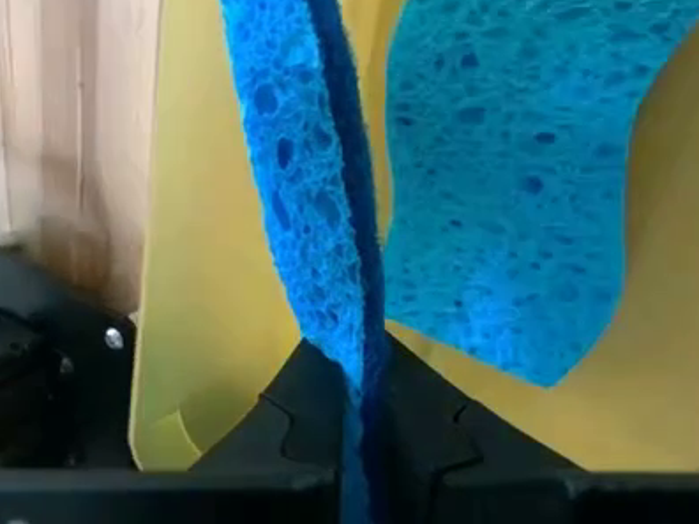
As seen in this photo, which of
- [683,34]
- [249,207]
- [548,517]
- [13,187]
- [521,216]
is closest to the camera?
[548,517]

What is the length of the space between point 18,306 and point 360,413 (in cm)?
23.5

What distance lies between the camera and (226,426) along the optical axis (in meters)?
0.202

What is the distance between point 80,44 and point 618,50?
0.198 metres

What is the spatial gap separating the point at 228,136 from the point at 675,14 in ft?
0.362

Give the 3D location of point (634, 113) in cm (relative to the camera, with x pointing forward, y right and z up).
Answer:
(13.6, 6.5, 3.4)

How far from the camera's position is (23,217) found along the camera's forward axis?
27.2 centimetres

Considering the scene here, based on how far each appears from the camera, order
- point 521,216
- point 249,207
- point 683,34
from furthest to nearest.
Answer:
point 249,207 → point 521,216 → point 683,34

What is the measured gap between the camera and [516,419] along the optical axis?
0.614 feet

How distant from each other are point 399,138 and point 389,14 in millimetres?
40

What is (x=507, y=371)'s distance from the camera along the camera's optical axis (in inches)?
6.56

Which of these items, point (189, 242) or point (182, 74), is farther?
point (189, 242)

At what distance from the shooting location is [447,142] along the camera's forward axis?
15.4cm

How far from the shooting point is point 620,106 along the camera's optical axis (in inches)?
5.38

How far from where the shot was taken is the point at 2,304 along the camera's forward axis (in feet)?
0.860

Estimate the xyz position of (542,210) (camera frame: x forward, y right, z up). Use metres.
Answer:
(0.150, 0.049, 0.013)

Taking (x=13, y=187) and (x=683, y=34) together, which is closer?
(x=683, y=34)

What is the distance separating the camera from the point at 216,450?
61 millimetres

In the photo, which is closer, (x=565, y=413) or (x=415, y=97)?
(x=415, y=97)

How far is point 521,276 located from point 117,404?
181mm

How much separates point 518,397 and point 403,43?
0.370ft

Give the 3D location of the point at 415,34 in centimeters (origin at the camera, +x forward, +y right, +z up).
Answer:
(14.9, 1.7, 5.9)

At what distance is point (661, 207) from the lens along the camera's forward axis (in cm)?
15.3
